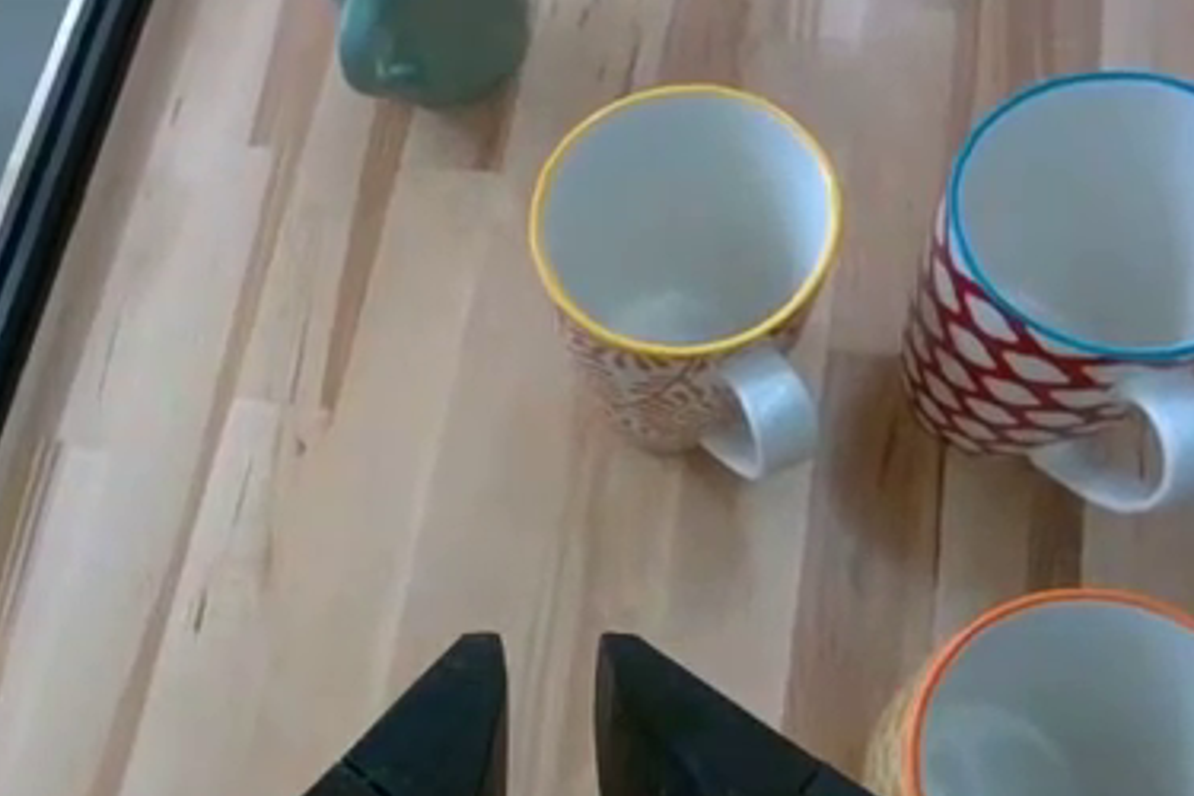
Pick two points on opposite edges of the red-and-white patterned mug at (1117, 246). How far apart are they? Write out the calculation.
True span ~ 11.4 cm
Edges: (1040, 467), (1177, 80)
Apparent span = sqrt((1177 - 1040)**2 + (467 - 80)**2) = 411 px
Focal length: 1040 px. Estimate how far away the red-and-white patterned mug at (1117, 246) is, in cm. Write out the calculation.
Distance = focal length * true span / apparent span = 1040 * 11.4 / 411 = 28.8 cm
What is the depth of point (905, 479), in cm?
35.6
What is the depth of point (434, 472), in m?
0.386
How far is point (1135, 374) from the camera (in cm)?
25.5
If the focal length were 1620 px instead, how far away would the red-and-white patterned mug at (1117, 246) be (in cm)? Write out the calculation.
Distance = focal length * true span / apparent span = 1620 * 11.4 / 411 = 44.9 cm
